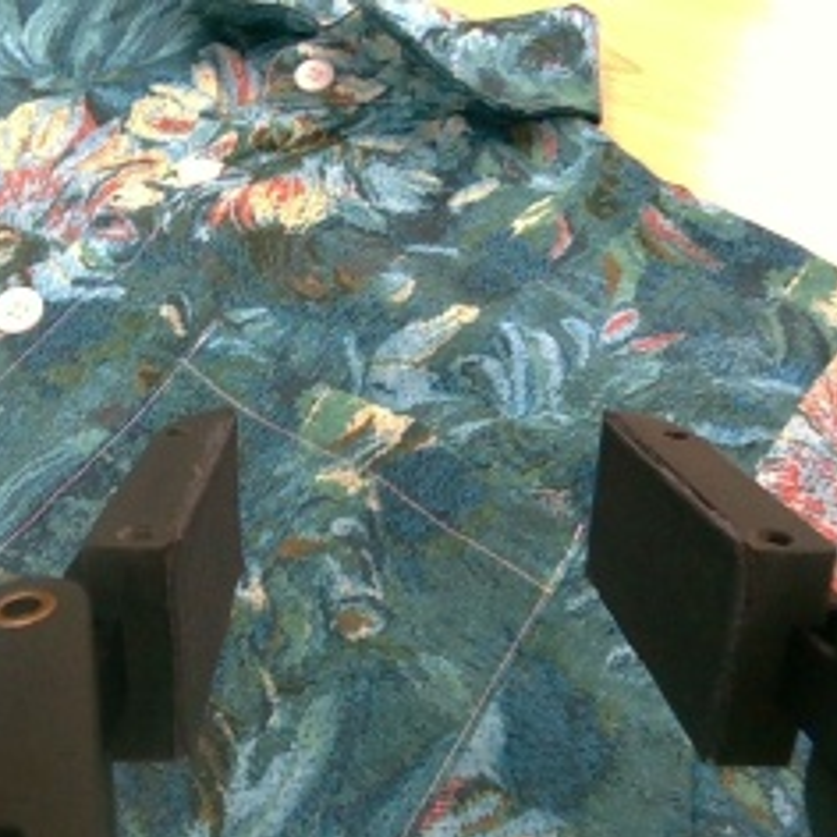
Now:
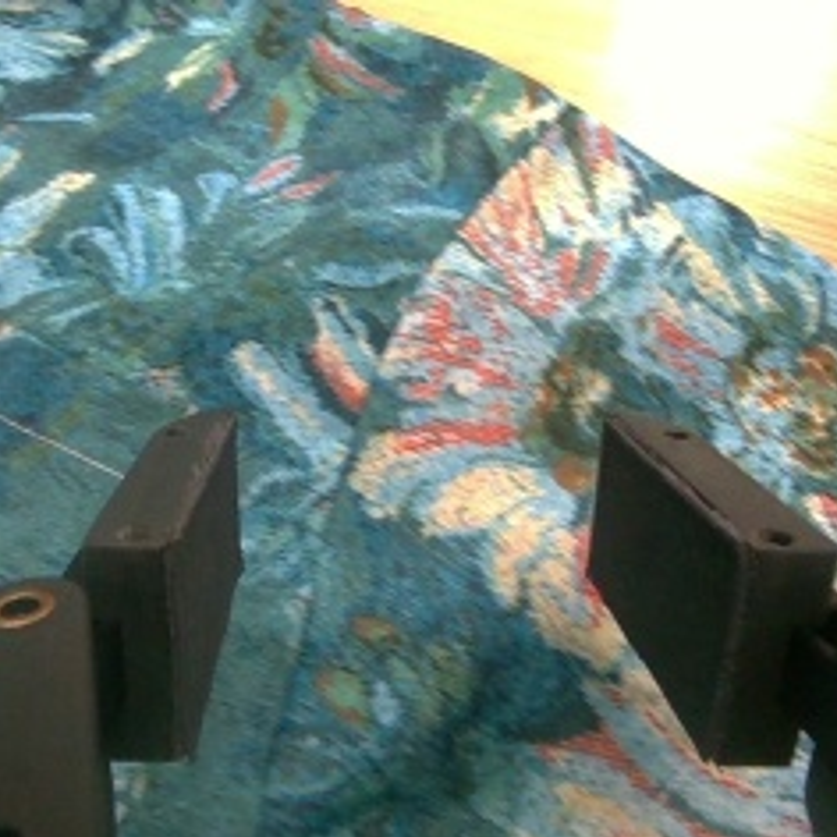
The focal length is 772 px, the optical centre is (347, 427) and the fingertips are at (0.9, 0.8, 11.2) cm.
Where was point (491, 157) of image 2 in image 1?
[823, 343]
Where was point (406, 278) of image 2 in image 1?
[762, 441]
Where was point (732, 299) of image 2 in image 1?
out of view
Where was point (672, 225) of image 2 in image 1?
out of view
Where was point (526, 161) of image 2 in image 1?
out of view
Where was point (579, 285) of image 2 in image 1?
out of view
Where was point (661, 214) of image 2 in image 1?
out of view
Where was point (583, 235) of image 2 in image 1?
out of view
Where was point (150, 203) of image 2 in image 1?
[531, 342]
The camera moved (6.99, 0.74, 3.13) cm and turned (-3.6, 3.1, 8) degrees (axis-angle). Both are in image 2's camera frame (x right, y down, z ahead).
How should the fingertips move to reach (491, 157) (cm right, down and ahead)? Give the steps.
Match in image 1: (823, 343)
Lens distortion: small
With the camera's turn undone = (823, 343) rotated by (3.6, -3.1, -8) degrees = (753, 235)
Shift in x = 753 - 491 = 262 px
Pixels from centre = 753 - 347 = 406 px
Depth = (focal length × move right - pixels from centre × move ahead) / shift = (772 × 6.99 - 406 × 3.13) / 262 = (5396.28 - 1270.78) / 262 = 4125.5 / 262 = 15.7 cm
Right of the camera = (x - centre x) × depth / focal length = (491 - 347) × 15.7 / 772 = 2.9 cm
Down from the camera = (y - centre y) × depth / focal length = (157 - 427) × 15.7 / 772 = -5.5 cm
Offset = (right, down, depth) - fingertips = (2.9, -5.5, 15.7) - (0.9, 0.8, 11.2) = (2.0, -6.3, 4.5) cm
Is that point where the fingertips would close? no
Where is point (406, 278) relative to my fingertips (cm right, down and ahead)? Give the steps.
Match in image 1: (762, 441)
Lens distortion: small
With the camera's turn undone = (762, 441) rotated by (3.6, -3.1, -8) degrees = (706, 339)
Shift in x = 706 - 406 = 300 px
Pixels from centre = 706 - 347 = 359 px
Depth = (focal length × move right - pixels from centre × move ahead) / shift = (772 × 6.99 - 359 × 3.13) / 300 = (5396.28 - 1123.67) / 300 = 4272.61 / 300 = 14.2 cm
Right of the camera = (x - centre x) × depth / focal length = (406 - 347) × 14.2 / 772 = 1.1 cm
Down from the camera = (y - centre y) × depth / focal length = (278 - 427) × 14.2 / 772 = -2.7 cm
Offset = (right, down, depth) - fingertips = (1.1, -2.7, 14.2) - (0.9, 0.8, 11.2) = (0.2, -3.5, 3.0) cm
Is that point where the fingertips would close? no
